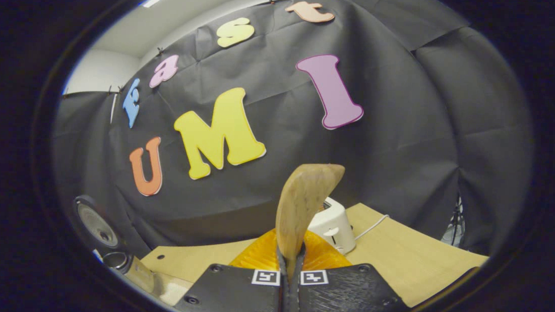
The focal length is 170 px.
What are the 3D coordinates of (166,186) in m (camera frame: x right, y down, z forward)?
(-0.523, 0.151, 0.636)

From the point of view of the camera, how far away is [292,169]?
0.56 m

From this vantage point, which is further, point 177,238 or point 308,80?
point 177,238

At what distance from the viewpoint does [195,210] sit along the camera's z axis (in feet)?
2.01

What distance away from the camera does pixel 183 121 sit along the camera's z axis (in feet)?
2.05

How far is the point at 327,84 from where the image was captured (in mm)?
523

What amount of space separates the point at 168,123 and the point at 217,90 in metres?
0.30

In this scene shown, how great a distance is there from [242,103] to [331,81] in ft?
1.10

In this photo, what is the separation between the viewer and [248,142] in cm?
57.5

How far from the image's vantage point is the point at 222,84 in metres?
0.60

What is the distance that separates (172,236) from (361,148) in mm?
1016

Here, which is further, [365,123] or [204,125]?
[204,125]

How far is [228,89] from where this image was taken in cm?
59.2

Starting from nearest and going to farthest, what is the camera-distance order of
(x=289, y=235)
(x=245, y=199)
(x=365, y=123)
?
(x=289, y=235) → (x=365, y=123) → (x=245, y=199)

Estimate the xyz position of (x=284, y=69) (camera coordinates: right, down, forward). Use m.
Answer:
(0.021, -0.376, 0.558)

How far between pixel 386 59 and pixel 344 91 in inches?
11.49

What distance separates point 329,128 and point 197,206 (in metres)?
0.62

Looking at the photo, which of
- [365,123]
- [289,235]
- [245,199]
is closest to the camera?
[289,235]

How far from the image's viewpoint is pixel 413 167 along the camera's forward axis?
48.7 centimetres

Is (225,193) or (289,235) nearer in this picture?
(289,235)

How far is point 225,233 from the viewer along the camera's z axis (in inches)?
24.21

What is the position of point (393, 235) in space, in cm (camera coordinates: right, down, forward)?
(33.5, 25.6, 33.8)

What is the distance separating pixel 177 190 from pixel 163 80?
684mm
